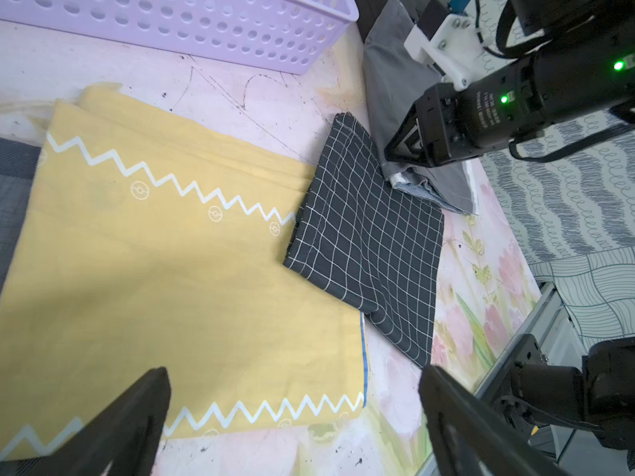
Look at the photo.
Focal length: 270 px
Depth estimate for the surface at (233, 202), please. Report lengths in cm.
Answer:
20.3cm
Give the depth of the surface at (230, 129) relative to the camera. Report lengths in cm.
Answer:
24.0cm
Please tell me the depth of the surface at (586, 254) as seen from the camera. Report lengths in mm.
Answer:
537mm
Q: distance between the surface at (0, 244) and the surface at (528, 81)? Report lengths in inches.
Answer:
13.9in
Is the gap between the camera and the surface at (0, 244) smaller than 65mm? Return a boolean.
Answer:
false
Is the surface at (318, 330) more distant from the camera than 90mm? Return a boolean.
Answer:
true
